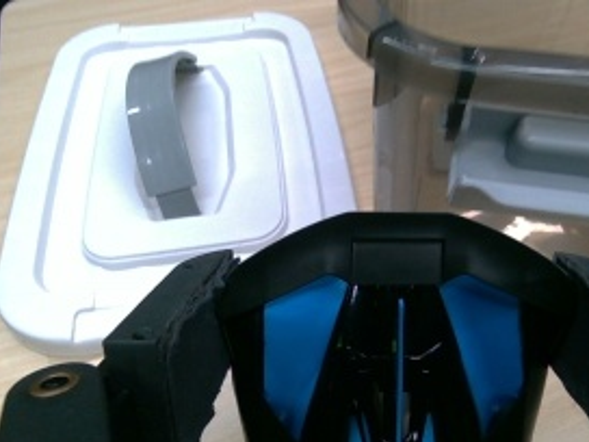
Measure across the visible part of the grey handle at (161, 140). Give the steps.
Physical size ≈ 8.2 cm
Opposite edges: (160, 59), (163, 217)
Size in the image = √((163 − 160)² + (217 − 59)²) = 158 px
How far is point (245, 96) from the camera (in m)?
0.288
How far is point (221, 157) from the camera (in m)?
0.258
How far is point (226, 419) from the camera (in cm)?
18.9
